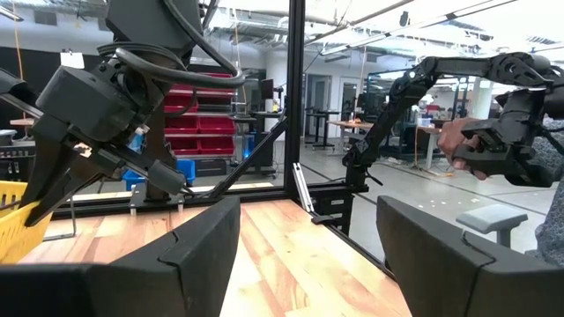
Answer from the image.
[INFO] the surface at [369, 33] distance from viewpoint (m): 5.06
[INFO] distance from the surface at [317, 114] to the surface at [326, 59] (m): 1.02
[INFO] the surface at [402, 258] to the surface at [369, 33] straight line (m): 5.68
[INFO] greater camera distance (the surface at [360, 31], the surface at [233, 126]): surface at [360, 31]
